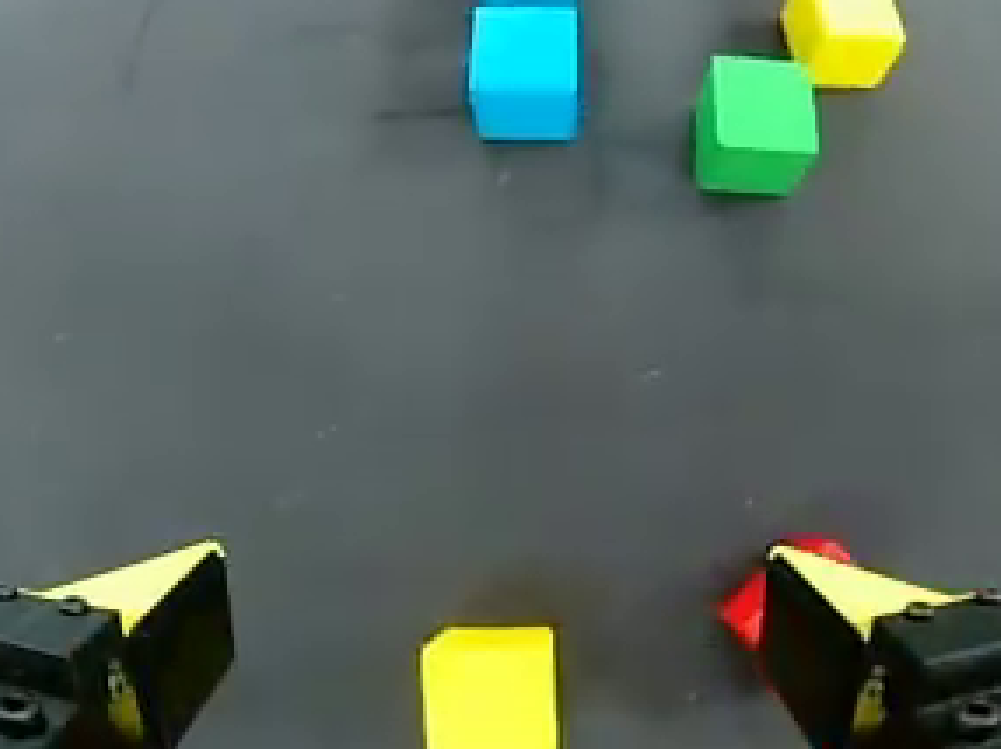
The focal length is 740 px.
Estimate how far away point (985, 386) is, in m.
0.190
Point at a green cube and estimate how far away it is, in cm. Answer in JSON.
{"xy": [750, 131], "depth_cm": 19.0}
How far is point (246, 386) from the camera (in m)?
0.211
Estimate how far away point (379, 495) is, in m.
0.198
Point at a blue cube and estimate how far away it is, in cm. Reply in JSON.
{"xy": [523, 71], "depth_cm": 20.0}
